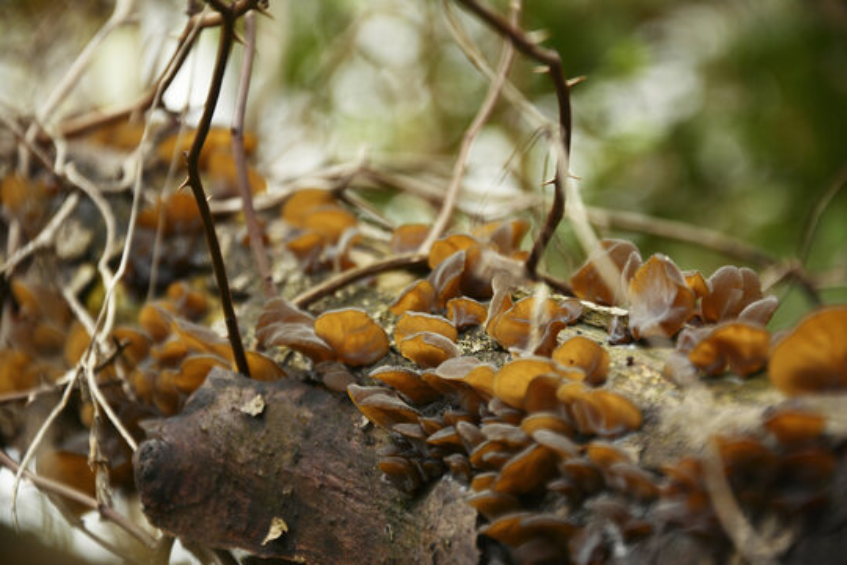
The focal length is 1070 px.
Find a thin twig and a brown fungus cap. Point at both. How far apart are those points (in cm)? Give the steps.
Thin twig: at (242, 157), depth ≈ 56.9 cm
Brown fungus cap: at (534, 324), depth ≈ 44.7 cm
Offset across the image ≈ 16.6 cm
Depth offset = 56.9 - 44.7 = 12.2 cm
Total distance = √(offset across the image² + depth offset²) = √(16.6² + 12.2²) = 20.6 cm
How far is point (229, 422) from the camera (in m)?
0.50
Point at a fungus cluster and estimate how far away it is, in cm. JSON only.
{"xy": [684, 309], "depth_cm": 44.5}
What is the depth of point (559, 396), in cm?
40.5
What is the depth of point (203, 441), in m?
0.50
